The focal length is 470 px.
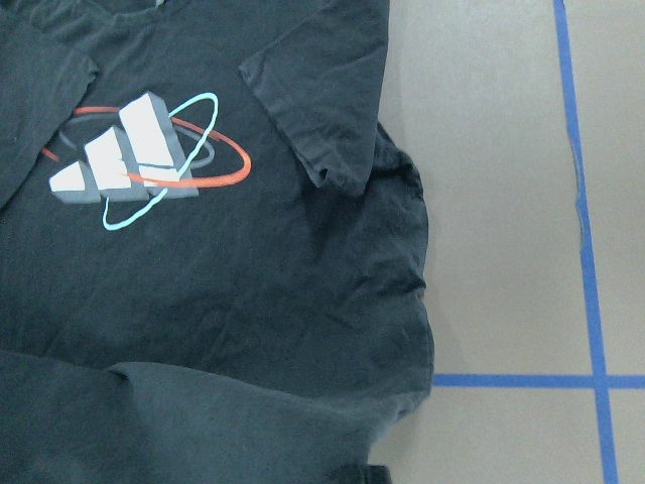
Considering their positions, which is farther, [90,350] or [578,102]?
[90,350]

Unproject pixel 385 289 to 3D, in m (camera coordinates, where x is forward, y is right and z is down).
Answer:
(0.395, 0.052, 0.042)

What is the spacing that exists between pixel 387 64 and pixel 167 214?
10.01 inches

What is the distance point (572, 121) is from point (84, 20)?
510 mm

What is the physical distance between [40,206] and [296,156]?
269 millimetres

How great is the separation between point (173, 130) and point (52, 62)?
6.79 inches

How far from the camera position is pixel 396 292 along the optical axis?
39.2 cm

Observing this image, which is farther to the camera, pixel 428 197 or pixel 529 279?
pixel 428 197

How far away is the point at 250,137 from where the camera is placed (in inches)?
17.74

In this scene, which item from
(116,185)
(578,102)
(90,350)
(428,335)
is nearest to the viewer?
(428,335)

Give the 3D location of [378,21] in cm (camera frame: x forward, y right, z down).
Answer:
(44.5, 5.2, -20.9)

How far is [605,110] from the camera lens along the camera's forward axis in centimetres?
39.8

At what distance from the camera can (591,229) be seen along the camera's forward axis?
380 mm

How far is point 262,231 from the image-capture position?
0.428 meters

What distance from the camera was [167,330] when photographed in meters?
0.424

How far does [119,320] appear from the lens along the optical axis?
0.434m

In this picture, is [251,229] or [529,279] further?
[251,229]

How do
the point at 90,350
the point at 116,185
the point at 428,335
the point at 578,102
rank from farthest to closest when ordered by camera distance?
the point at 116,185 → the point at 90,350 → the point at 578,102 → the point at 428,335

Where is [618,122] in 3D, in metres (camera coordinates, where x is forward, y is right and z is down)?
(0.394, 0.250, -0.100)

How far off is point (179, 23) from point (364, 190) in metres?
0.272

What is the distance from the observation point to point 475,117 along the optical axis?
1.366 ft

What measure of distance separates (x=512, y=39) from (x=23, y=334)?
0.537 meters

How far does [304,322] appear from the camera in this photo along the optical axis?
0.404 m
